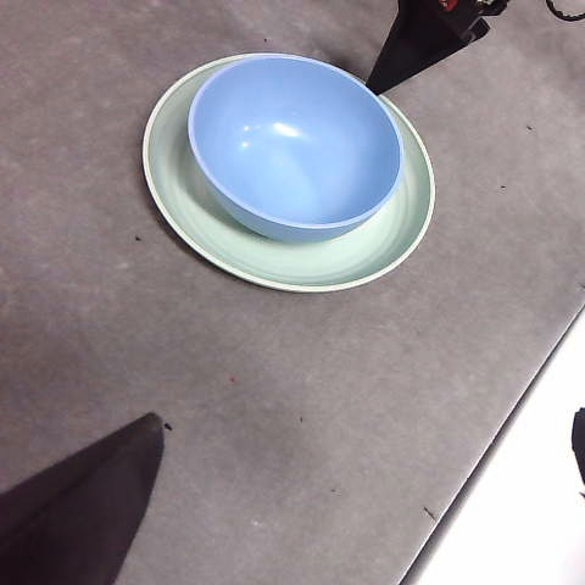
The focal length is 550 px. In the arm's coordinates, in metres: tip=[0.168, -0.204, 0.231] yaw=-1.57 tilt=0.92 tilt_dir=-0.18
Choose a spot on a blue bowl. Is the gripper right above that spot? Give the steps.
Blue bowl: at (300, 152)
Spot straight below the gripper: (285, 543)
Error right in the picture: about -0.012 m (as if seen from straight overhead; perspective puts the point's pixel right of the landing spot)
Error up in the picture: about 0.260 m
Picture right, in the arm's axes = (cos(yaw), sin(yaw)) = (cos(-1.57), sin(-1.57)) = (0.001, -1.000)
Picture up, in the arm's axes = (-sin(yaw), cos(yaw)) = (1.000, 0.001)
Move = error right * picture right + error up * picture up = -0.012 * (0.001, -1.000) + 0.260 * (1.000, 0.001) = (0.260, 0.012) m
Goal = tip + move = (0.168, -0.204) + (0.260, 0.012) = (0.428, -0.192) m
Length of the move = sqrt(0.260^2 + 0.012^2) = 0.260 m
Lined up (within 0.02 m)? 0.260 >= 0.02, so no
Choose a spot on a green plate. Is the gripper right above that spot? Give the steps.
Green plate: at (354, 258)
Spot straight below the gripper: (285, 543)
Error right in the picture: about 0.031 m
Error up in the picture: about 0.179 m
Picture right, in the arm's axes = (cos(yaw), sin(yaw)) = (cos(-1.57), sin(-1.57)) = (0.001, -1.000)
Picture up, in the arm's axes = (-sin(yaw), cos(yaw)) = (1.000, 0.001)
Move = error right * picture right + error up * picture up = 0.031 * (0.001, -1.000) + 0.179 * (1.000, 0.001) = (0.179, -0.031) m
Goal = tip + move = (0.168, -0.204) + (0.179, -0.031) = (0.347, -0.235) m
Length of the move = sqrt(0.179^2 + (-0.031)^2) = 0.182 m
Lined up (within 0.02 m)? 0.182 >= 0.02, so no
